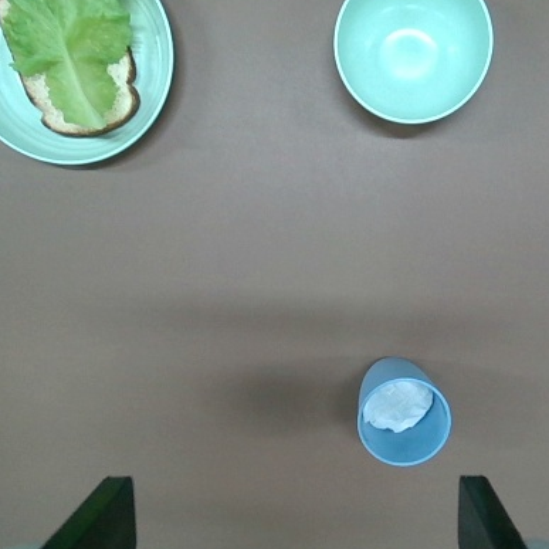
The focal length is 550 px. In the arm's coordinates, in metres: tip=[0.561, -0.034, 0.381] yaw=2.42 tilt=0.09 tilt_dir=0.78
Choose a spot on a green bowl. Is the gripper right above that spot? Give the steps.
Green bowl: at (412, 26)
Where the gripper would land: (325, 275)
Gap right in the picture ≈ 0.084 m
Gap up in the picture ≈ 0.228 m
Picture right, in the arm's axes = (cos(yaw), sin(yaw)) = (cos(2.42), sin(2.42)) = (-0.751, 0.661)
Picture up, in the arm's axes = (-sin(yaw), cos(yaw)) = (-0.661, -0.751)
Move = gap right × picture right + gap up × picture up = 0.084 × (-0.751, 0.661) + 0.228 × (-0.661, -0.751) = (-0.214, -0.116) m
Goal = tip + move = (0.561, -0.034) + (-0.214, -0.116) = (0.347, -0.150) m
Length of the move = √((-0.214)² + (-0.116)²) = 0.243 m
Lined up (within 0.02 m)? 0.243 ≥ 0.02, so no
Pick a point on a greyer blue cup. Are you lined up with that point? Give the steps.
Greyer blue cup: at (412, 447)
Where the gripper would land: (325, 275)
Gap right in the picture ≈ 0.078 m
Gap up in the picture ≈ -0.154 m
Picture right, in the arm's axes = (cos(yaw), sin(yaw)) = (cos(2.42), sin(2.42)) = (-0.751, 0.661)
Picture up, in the arm's axes = (-sin(yaw), cos(yaw)) = (-0.661, -0.751)
Move = gap right × picture right + gap up × picture up = 0.078 × (-0.751, 0.661) + (-0.154) × (-0.661, -0.751) = (0.043, 0.167) m
Goal = tip + move = (0.561, -0.034) + (0.043, 0.167) = (0.604, 0.133) m
Length of the move = √(0.043² + 0.167²) = 0.172 m
Lined up (within 0.02 m)? 0.172 ≥ 0.02, so no
